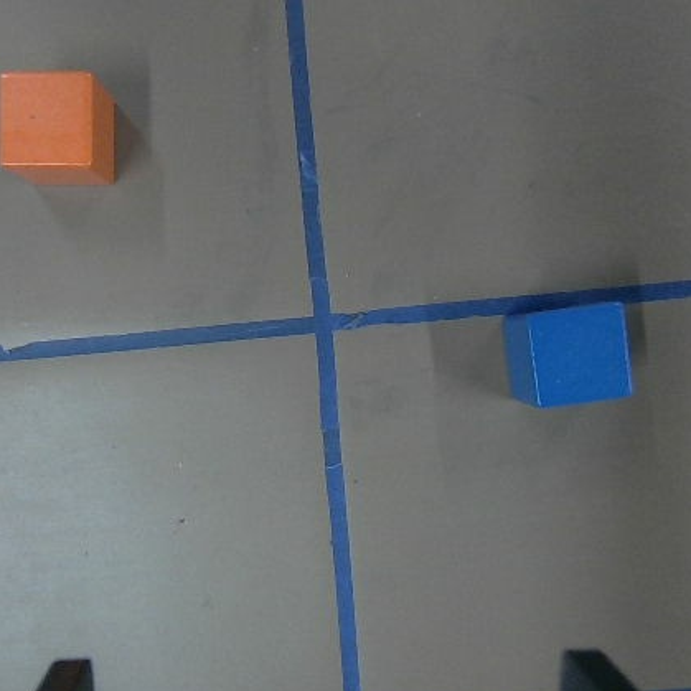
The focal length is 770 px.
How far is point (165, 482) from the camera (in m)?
0.458
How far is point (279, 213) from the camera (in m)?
0.442
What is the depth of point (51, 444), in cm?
45.9
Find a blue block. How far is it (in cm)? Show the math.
Position in the image: (568, 355)
Edges: (508, 363), (626, 349)
Size in the image = sqrt((626 - 508)^2 + (363 - 349)^2) = 119 px
True size: about 6.0 cm
Distance = focal length * true size / size in the image = 770 * 6.0 / 119 = 38.8 cm
